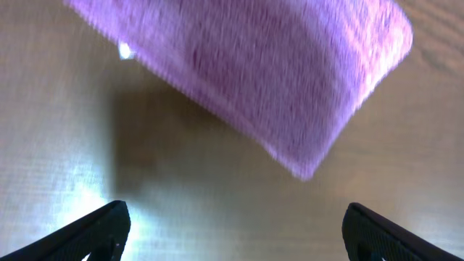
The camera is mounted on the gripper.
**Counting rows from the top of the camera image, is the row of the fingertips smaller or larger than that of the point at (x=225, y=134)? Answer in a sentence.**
The row number is larger for the fingertips.

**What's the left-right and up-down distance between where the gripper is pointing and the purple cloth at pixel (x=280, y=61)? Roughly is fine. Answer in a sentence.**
Translate 2cm to the right and 5cm up.

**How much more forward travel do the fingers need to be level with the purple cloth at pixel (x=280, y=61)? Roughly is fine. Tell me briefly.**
Approx. 4cm.

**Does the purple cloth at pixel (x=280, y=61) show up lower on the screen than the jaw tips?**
No.

